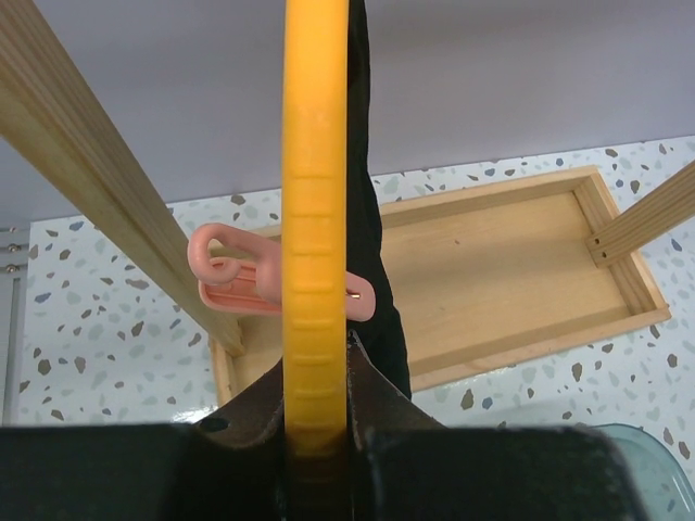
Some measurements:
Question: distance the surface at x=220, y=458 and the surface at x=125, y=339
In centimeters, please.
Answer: 56.0 cm

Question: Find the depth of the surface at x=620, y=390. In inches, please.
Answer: 21.8 in

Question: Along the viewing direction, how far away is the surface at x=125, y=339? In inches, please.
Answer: 20.6 in

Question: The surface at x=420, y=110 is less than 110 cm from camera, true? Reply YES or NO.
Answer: YES

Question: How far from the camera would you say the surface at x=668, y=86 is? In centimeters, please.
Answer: 57.3 cm

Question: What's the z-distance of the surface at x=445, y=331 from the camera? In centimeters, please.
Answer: 55.5 cm

